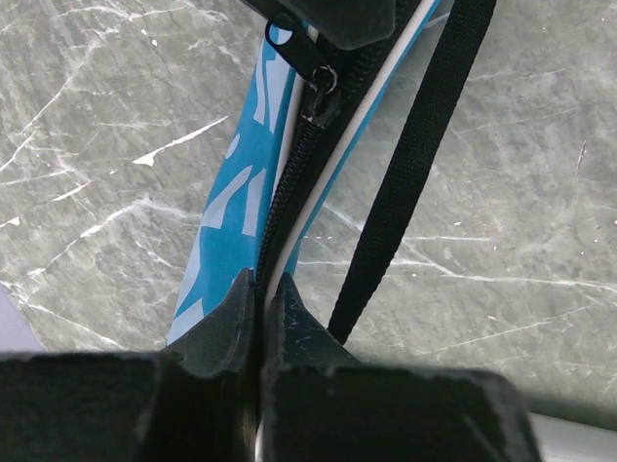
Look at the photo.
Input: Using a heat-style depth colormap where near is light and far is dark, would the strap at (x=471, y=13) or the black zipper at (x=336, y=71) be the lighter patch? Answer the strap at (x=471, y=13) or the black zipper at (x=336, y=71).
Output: the black zipper
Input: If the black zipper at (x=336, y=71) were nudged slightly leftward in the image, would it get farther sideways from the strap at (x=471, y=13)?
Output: yes
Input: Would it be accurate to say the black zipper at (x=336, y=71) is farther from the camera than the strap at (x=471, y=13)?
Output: no
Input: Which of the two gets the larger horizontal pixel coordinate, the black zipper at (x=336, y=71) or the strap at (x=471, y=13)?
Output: the strap
